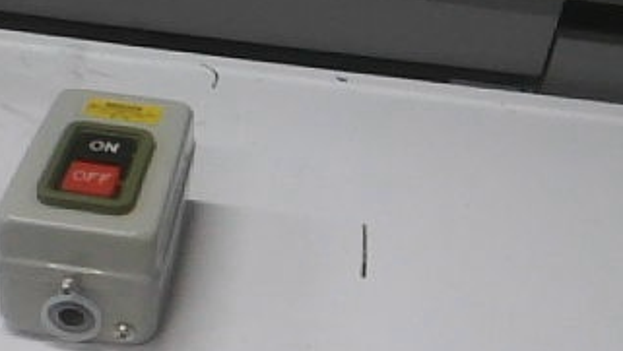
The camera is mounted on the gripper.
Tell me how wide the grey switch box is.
Measured across, the grey switch box comes to 6.5 centimeters.

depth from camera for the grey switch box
The depth at the grey switch box is 31.6 centimeters.

